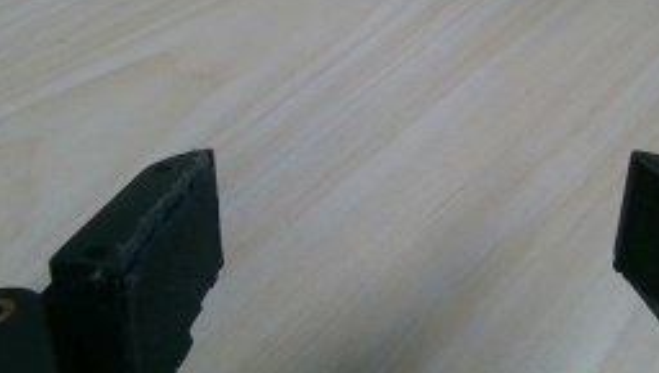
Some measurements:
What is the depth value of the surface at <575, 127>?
7.0 inches
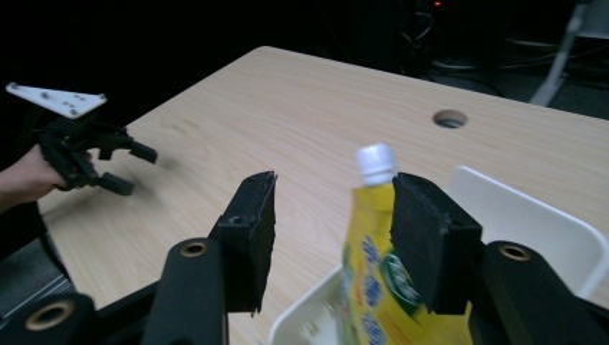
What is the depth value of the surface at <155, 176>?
20.6 inches
